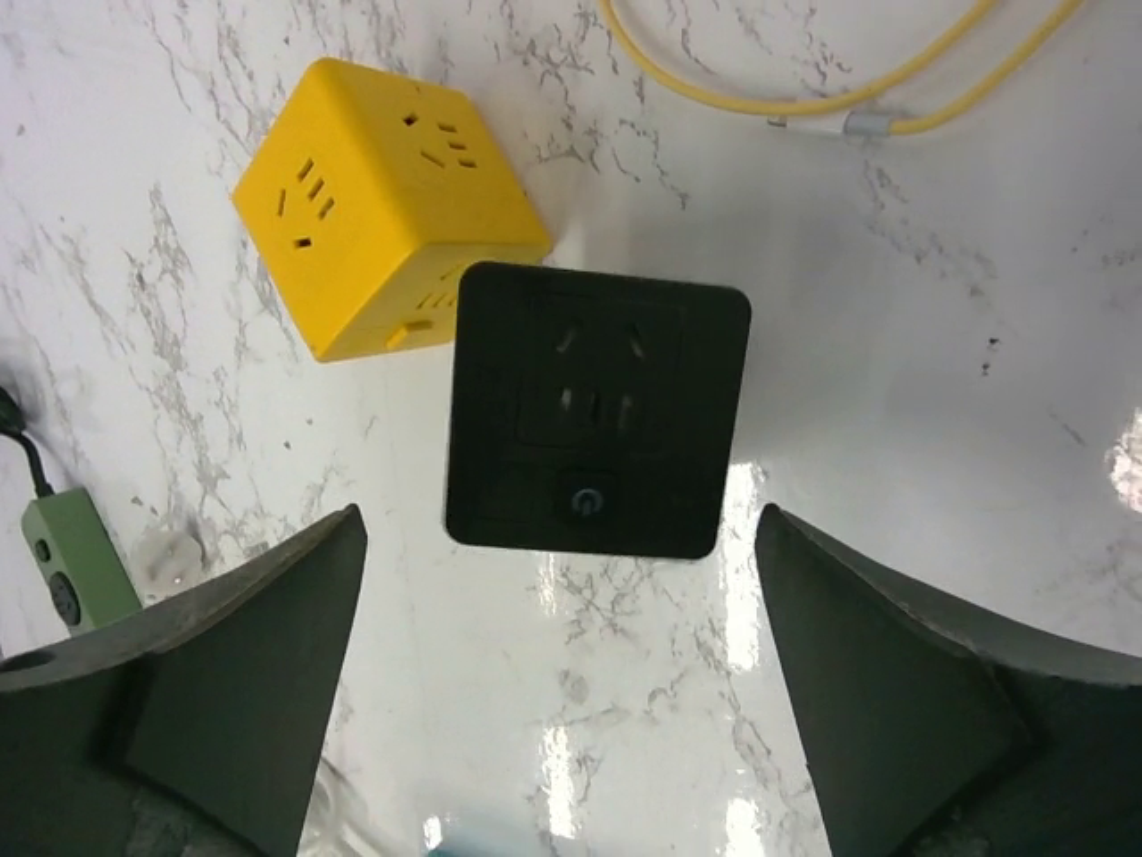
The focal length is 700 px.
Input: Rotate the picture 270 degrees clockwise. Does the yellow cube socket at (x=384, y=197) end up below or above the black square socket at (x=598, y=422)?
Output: Below
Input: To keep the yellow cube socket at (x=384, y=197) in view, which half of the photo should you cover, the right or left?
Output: Right
